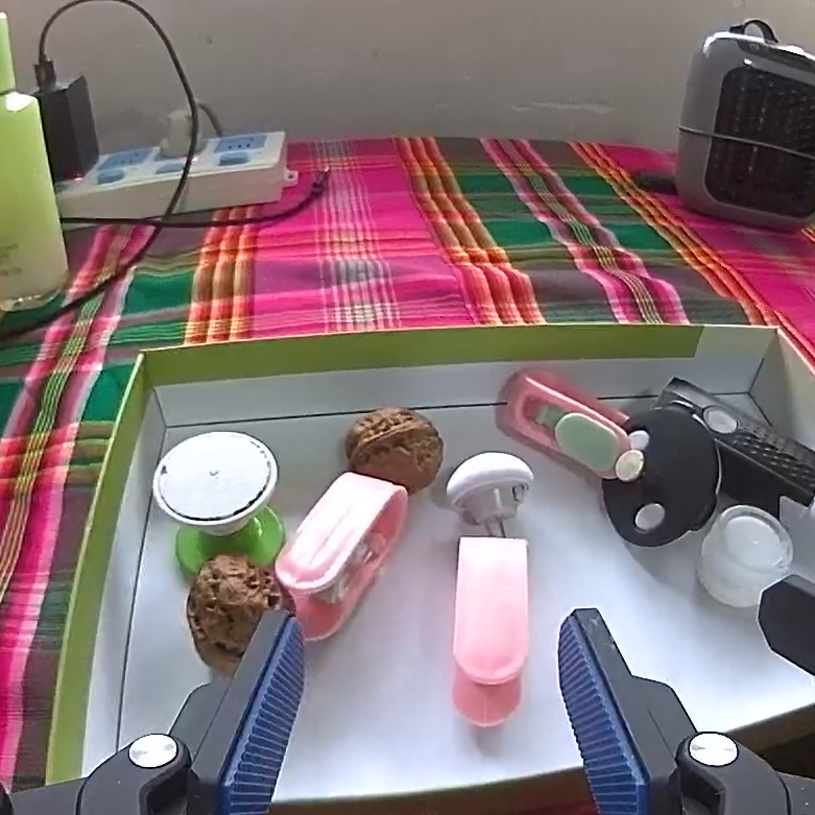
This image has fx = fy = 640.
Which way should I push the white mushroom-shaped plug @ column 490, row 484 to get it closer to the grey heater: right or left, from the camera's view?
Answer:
right
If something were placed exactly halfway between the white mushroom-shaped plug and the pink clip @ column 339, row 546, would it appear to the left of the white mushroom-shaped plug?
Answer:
yes
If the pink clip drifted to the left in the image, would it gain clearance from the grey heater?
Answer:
yes
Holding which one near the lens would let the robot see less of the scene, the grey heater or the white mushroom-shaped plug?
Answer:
the grey heater
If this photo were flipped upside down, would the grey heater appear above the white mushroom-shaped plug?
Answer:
no
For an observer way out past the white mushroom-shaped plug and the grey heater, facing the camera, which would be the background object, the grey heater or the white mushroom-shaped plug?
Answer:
the white mushroom-shaped plug
